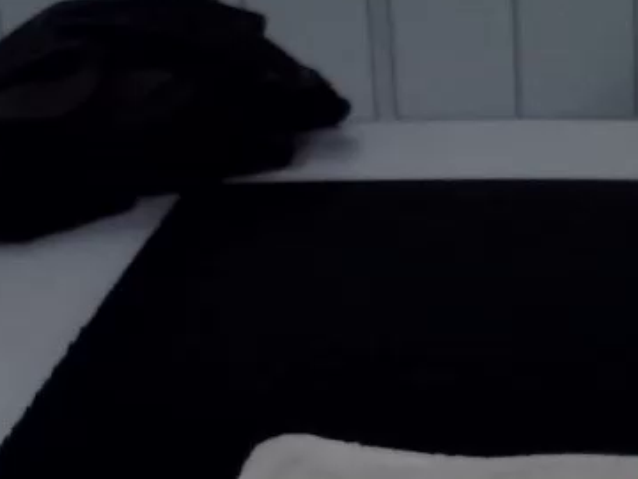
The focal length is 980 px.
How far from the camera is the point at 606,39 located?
132.11 inches

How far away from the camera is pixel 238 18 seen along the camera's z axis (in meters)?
1.018

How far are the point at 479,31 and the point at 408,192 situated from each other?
8.869ft

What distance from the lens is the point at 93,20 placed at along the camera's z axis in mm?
968

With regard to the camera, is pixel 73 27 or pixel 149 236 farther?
pixel 73 27

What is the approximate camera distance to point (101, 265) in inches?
31.31

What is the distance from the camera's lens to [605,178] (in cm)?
88.8

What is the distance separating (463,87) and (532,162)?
261.3 centimetres

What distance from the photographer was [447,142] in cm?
105.0

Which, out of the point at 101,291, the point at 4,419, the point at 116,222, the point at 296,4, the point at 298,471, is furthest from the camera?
the point at 296,4

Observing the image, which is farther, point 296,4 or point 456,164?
point 296,4

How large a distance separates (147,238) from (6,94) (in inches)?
7.77

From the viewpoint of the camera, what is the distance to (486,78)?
3.489 meters

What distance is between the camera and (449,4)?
3393 millimetres

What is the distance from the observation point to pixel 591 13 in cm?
332.4

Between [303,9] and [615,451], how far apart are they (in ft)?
10.328

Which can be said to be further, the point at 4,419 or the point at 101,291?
the point at 101,291

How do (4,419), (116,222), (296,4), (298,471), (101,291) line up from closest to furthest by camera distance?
(298,471), (4,419), (101,291), (116,222), (296,4)

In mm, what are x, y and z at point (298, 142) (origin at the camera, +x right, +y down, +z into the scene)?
(-22, -108, 1086)

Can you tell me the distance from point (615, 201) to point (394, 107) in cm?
280.9

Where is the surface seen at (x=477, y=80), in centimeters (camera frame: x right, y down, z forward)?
(58.2, -58.4, 349.8)

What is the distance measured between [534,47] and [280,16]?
3.051 ft

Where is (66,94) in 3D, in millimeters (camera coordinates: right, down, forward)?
(-221, -129, 831)
